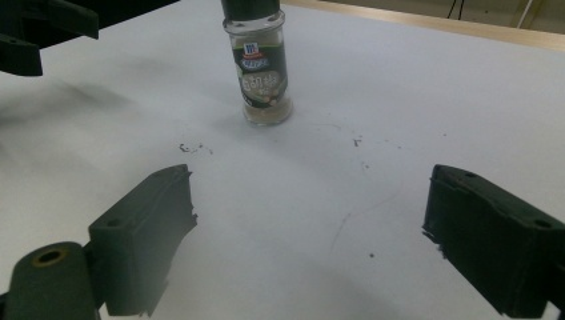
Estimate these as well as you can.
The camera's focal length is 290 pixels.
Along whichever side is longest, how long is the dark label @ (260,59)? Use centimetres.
Approximately 4.7 cm.
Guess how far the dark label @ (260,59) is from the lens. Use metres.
0.196 m from the camera.
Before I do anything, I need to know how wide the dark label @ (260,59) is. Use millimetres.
Around 34 mm across.
